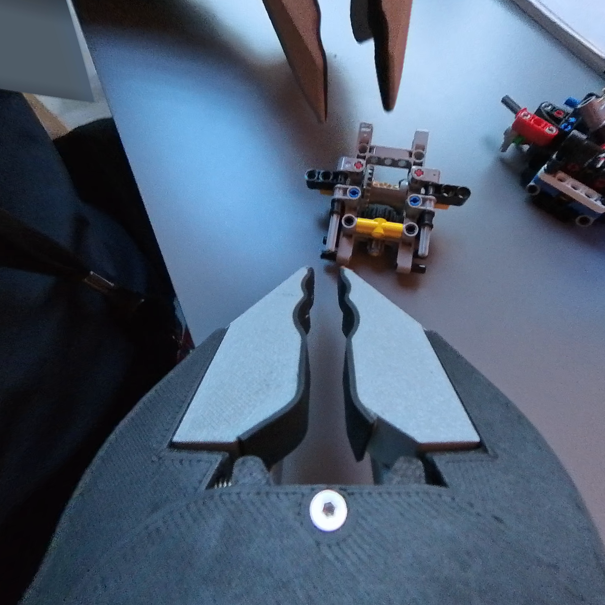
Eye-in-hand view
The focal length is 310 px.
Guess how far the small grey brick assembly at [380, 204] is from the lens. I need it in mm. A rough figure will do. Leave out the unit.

164

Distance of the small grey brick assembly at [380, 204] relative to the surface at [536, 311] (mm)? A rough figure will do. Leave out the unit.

100

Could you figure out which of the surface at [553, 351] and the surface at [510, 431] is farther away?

surface at [553, 351]

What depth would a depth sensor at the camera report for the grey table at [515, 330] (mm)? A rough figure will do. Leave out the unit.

150

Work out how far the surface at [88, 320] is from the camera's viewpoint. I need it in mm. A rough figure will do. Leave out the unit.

192

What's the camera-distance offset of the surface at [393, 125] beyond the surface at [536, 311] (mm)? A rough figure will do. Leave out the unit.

53

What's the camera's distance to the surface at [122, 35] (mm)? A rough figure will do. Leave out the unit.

266

